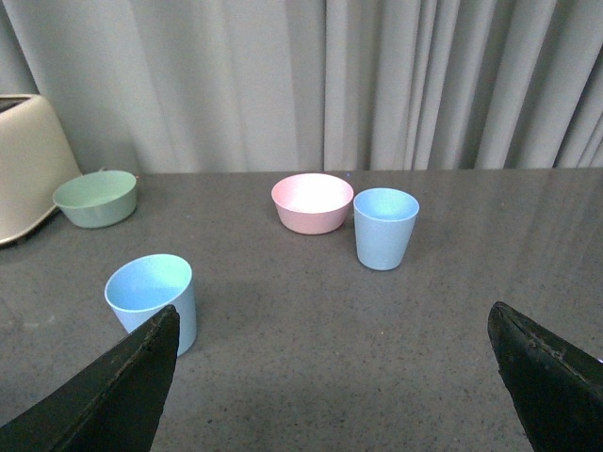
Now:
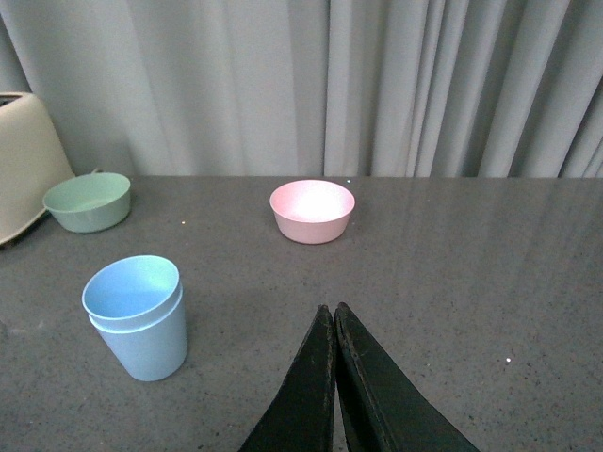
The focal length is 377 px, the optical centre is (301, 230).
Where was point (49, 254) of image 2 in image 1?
[60, 249]
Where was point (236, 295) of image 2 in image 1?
[241, 283]
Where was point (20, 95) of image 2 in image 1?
[29, 97]
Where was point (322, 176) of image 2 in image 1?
[322, 170]
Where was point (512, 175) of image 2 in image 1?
[507, 166]
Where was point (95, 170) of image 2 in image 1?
[102, 168]
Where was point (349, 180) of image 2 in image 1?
[348, 173]
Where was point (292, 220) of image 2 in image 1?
[293, 212]
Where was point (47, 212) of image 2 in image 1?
[57, 208]
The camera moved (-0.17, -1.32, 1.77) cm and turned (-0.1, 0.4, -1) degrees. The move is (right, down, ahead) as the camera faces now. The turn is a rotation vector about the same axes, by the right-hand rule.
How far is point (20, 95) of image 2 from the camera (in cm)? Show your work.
Match in image 1: (29, 97)
Lens distortion: small
With the camera's turn undone = (29, 97) rotated by (0.1, -0.4, 1) degrees = (27, 91)
Parallax in x = 27 - 20 = 7 px, too small to triangulate
Estimated depth: about 59.6 cm
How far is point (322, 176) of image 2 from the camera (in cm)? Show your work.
Match in image 1: (322, 170)
Lens distortion: small
With the camera's turn undone = (322, 170) rotated by (0.1, -0.4, 1) degrees = (320, 170)
Parallax in y = 170 - 176 = -6 px, too small to triangulate
Estimated depth: about 72.6 cm
